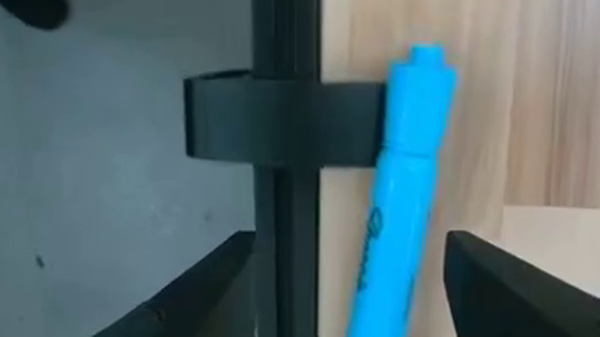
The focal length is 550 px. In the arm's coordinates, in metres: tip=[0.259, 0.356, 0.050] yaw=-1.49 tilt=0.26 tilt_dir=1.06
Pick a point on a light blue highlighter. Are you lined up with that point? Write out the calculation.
Light blue highlighter: pixel (392, 248)
Going straight down, the gripper lands at: (370, 190)
Error right in the picture ≈ 0.007 m
Error up in the picture ≈ -0.016 m
Picture right, in the arm's axes = (cos(yaw), sin(yaw)) = (cos(-1.49), sin(-1.49)) = (0.081, -0.997)
Picture up, in the arm's axes = (-sin(yaw), cos(yaw)) = (0.997, 0.081)
Move = error right * picture right + error up * picture up = 0.007 * (0.081, -0.997) + (-0.016) * (0.997, 0.081) = (-0.015, -0.008) m
Target = tip + move = (0.259, 0.356) + (-0.015, -0.008) = (0.244, 0.348) m
Distance to move = sqrt((-0.015)^2 + (-0.008)^2) = 0.017 m
Lined up (within 0.02 m)? 0.017 < 0.02, so yes
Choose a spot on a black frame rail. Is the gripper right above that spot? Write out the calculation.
Black frame rail: pixel (283, 17)
Going straight down, the gripper lands at: (370, 190)
Error right in the picture ≈ -0.026 m
Error up in the picture ≈ 0.046 m
Picture right, in the arm's axes = (cos(yaw), sin(yaw)) = (cos(-1.49), sin(-1.49)) = (0.081, -0.997)
Picture up, in the arm's axes = (-sin(yaw), cos(yaw)) = (0.997, 0.081)
Move = error right * picture right + error up * picture up = -0.026 * (0.081, -0.997) + 0.046 * (0.997, 0.081) = (0.044, 0.030) m
Target = tip + move = (0.259, 0.356) + (0.044, 0.030) = (0.303, 0.386) m
Distance to move = sqrt(0.044^2 + 0.030^2) = 0.053 m
Lined up (within 0.02 m)? 0.053 >= 0.02, so no
